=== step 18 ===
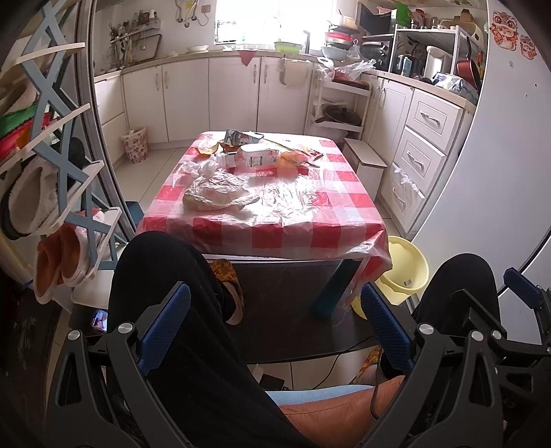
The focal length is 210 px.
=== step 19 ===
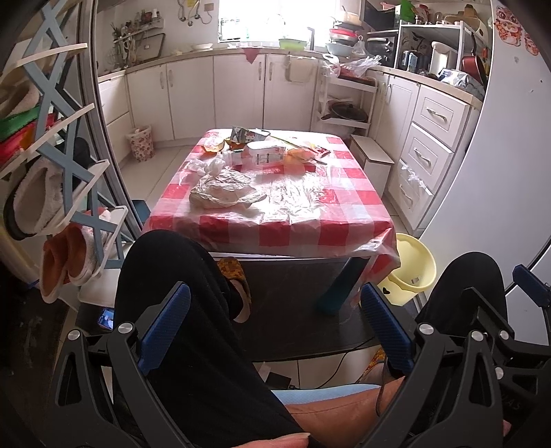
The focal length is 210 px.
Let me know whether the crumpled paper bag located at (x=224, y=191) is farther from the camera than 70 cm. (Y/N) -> N
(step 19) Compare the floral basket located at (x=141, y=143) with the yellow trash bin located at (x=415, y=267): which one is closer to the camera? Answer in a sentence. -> Of the yellow trash bin located at (x=415, y=267) and the floral basket located at (x=141, y=143), the one nearer the lens is the yellow trash bin.
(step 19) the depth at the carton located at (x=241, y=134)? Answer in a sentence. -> Along the camera's viewing axis, the carton located at (x=241, y=134) is 54.0 cm out.
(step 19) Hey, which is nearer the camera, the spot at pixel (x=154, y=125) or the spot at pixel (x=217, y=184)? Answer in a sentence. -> Between the spot at pixel (x=154, y=125) and the spot at pixel (x=217, y=184), the lens is nearest to the spot at pixel (x=217, y=184).
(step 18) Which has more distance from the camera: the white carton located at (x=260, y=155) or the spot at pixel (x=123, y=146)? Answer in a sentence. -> Seen from the camera, of the spot at pixel (x=123, y=146) and the white carton located at (x=260, y=155) the further one is the spot at pixel (x=123, y=146).
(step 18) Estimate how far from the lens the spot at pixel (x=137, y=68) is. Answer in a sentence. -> Seen from the camera, the spot at pixel (x=137, y=68) lies at a depth of 104.2 cm.
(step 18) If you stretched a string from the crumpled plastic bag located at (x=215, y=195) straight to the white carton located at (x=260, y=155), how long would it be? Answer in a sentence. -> Between the crumpled plastic bag located at (x=215, y=195) and the white carton located at (x=260, y=155), the distance is 17.4 cm.
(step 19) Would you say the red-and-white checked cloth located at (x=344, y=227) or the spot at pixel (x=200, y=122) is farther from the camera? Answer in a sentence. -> Between the red-and-white checked cloth located at (x=344, y=227) and the spot at pixel (x=200, y=122), the greater distance from the camera belongs to the spot at pixel (x=200, y=122).
